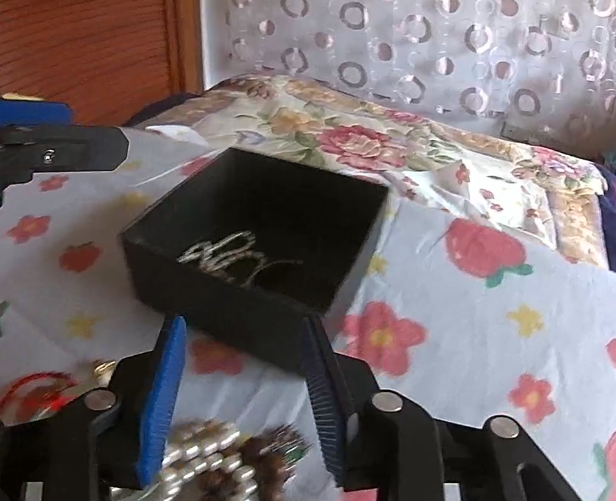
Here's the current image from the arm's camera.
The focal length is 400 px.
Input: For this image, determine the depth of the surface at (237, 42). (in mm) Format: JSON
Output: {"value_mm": 2030}
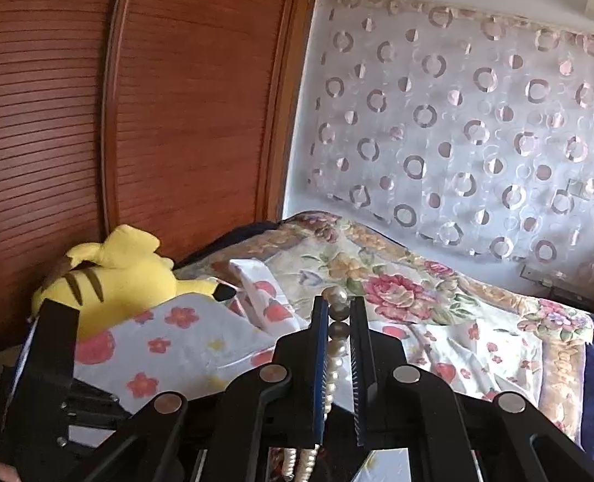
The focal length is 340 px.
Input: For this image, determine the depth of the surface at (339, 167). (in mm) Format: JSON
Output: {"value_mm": 2242}
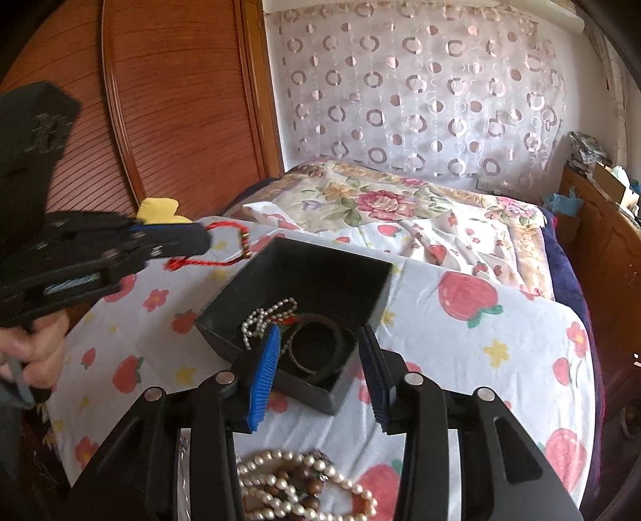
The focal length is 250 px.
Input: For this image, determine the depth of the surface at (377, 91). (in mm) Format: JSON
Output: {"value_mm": 1463}
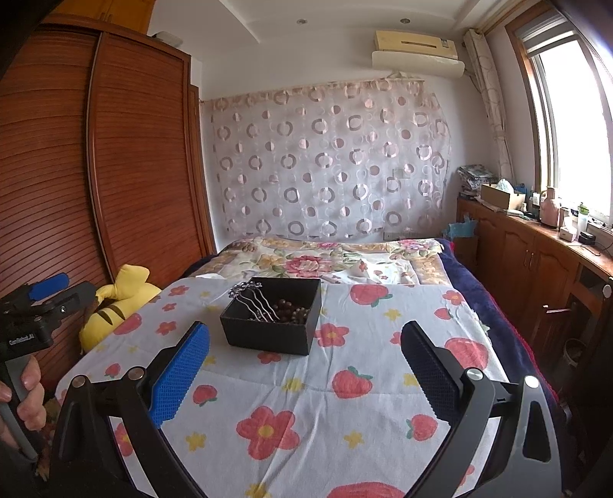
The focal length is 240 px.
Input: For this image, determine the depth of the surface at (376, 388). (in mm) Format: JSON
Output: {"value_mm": 242}
